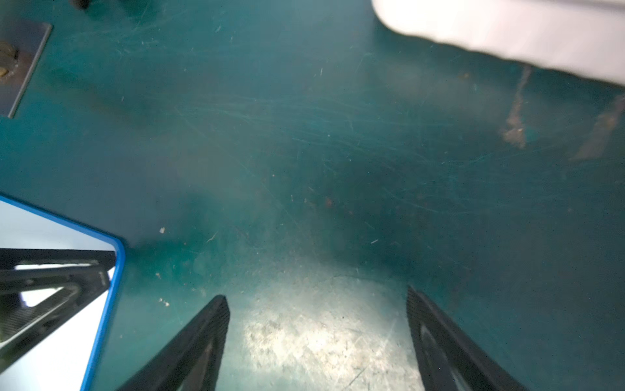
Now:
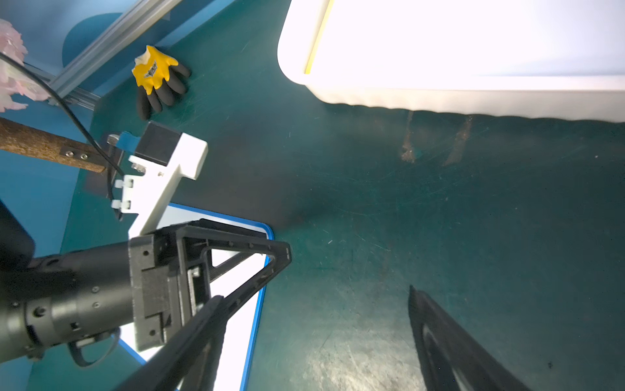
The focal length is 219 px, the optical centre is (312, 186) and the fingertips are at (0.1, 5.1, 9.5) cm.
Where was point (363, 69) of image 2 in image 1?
out of view
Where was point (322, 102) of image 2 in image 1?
[385, 29]
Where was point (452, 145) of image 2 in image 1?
[589, 132]
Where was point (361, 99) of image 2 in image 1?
[468, 31]
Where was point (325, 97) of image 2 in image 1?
[397, 20]
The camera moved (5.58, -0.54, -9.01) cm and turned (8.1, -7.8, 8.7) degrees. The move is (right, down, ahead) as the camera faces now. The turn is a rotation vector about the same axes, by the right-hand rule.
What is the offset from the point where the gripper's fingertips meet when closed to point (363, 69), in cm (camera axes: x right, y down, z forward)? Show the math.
Same point in image 1: out of view, so can't triangulate
Estimated depth ~ 25.9 cm
Right of the camera ~ 6.0 cm
Down from the camera ~ -12.8 cm
Offset = (right, down, depth) - fingertips = (6.0, -12.8, 25.9) - (0.1, 5.1, 9.5) = (5.9, -17.9, 16.4) cm
Between the fingers? no
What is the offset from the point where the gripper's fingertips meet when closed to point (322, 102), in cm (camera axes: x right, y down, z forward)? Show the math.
Same point in image 1: (385, 29)
Lens distortion: small
Corrected for the turn = (385, 29) rotated by (-8.1, 7.8, -8.7) degrees = (390, 55)
Parallax in x = 390 - 322 = 68 px
Pixels from centre = 390 - 312 = 78 px
Depth = (focal length * move right - pixels from centre * move ahead) / parallax = (219 * 5.58 - 78 * (-9.01)) / 68 = (1222.02 - (-702.78)) / 68 = 1924.8 / 68 = 28.3 cm
Right of the camera ~ 1.4 cm
Down from the camera ~ -10.0 cm
Offset = (right, down, depth) - fingertips = (1.4, -10.0, 28.3) - (0.1, 5.1, 9.5) = (1.3, -15.1, 18.8) cm
Between the fingers? no
